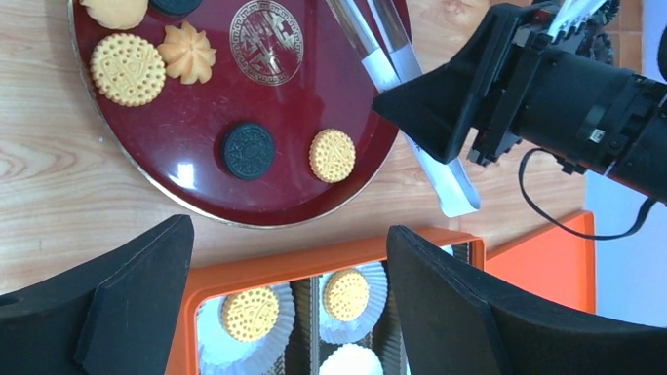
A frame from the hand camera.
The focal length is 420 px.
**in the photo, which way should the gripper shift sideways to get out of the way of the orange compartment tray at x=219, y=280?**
Right

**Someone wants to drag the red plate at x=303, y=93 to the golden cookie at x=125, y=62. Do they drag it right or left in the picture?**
Left

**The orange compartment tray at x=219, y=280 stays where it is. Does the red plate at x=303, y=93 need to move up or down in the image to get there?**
Down

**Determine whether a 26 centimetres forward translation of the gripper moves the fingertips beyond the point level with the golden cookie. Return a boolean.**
True

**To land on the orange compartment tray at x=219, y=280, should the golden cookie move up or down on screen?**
Down

